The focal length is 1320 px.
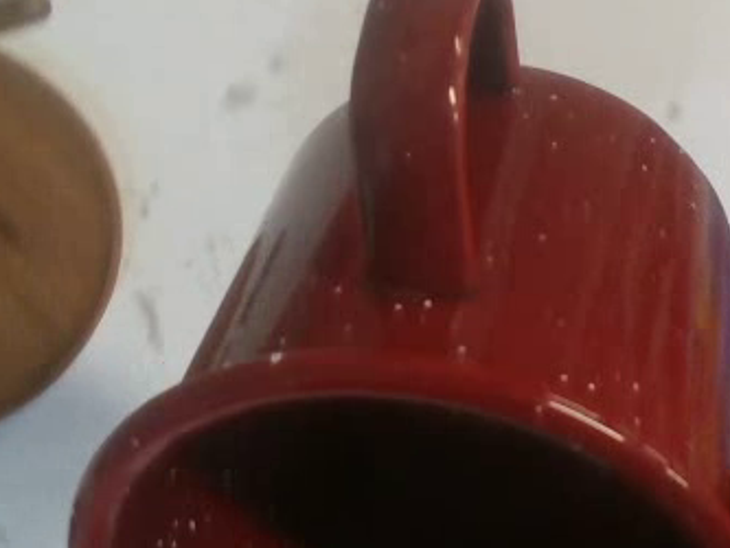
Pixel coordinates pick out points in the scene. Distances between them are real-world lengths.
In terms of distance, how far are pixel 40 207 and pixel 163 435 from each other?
1.034ft

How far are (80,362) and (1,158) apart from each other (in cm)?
7.2

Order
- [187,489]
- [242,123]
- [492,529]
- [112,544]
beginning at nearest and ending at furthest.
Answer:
[112,544] → [187,489] → [492,529] → [242,123]

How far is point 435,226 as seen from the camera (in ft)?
0.48

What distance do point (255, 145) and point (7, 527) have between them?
0.513 feet

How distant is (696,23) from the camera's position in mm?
526

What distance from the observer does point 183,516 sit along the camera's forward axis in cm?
19.1

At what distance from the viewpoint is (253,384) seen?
14.3 centimetres

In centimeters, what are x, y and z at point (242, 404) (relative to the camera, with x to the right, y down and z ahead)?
(-1.3, 1.4, 14.4)

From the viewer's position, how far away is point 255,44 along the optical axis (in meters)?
0.50

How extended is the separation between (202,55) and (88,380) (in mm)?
127

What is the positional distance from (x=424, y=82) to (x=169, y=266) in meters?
0.34

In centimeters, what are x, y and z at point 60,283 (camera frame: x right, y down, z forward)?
(-9.9, 0.4, 44.7)

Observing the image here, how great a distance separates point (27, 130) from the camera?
45.7 cm

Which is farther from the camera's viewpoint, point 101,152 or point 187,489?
point 101,152

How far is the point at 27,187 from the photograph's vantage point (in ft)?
1.49

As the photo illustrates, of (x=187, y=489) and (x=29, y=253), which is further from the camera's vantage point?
(x=29, y=253)

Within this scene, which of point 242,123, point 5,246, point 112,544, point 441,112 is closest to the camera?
point 441,112

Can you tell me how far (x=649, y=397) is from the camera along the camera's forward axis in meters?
0.15

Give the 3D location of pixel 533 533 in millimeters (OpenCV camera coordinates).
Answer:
(27, 42, 210)

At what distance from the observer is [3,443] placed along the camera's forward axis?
445 millimetres

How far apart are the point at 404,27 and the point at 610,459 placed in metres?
0.05
